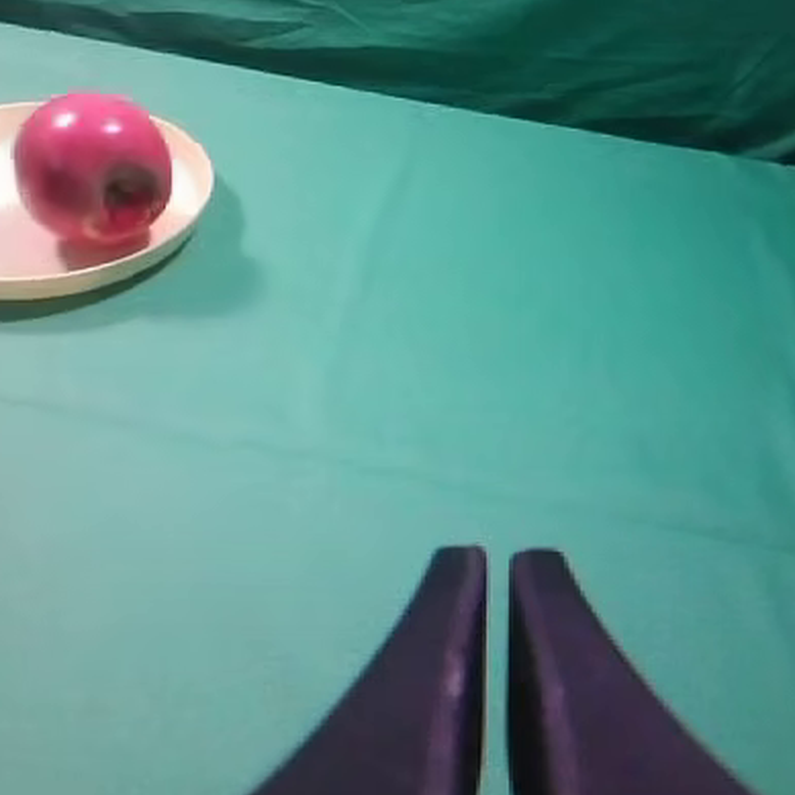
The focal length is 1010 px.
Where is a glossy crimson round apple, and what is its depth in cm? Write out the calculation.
Position in the image: (90, 152)
Opposite edges: (91, 92), (91, 244)
Apparent span = 244 - 92 = 152 px
Actual span ≈ 7.7 cm
Distance from the camera = focal length × actual span / apparent span = 1010 × 7.7 / 152 = 51.2 cm
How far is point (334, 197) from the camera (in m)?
0.63
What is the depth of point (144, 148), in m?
0.52
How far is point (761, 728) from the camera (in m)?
0.39
